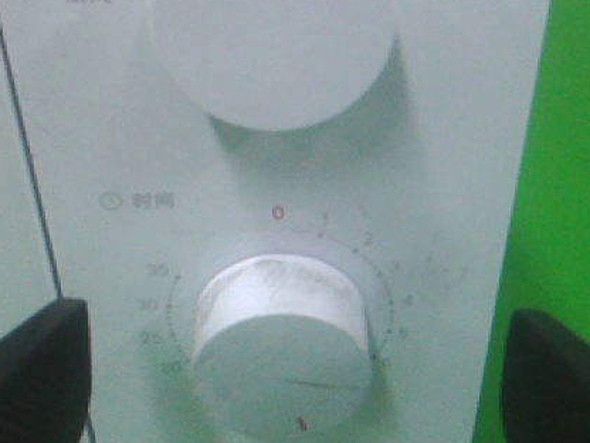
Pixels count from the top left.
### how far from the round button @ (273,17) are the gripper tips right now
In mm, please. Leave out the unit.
56

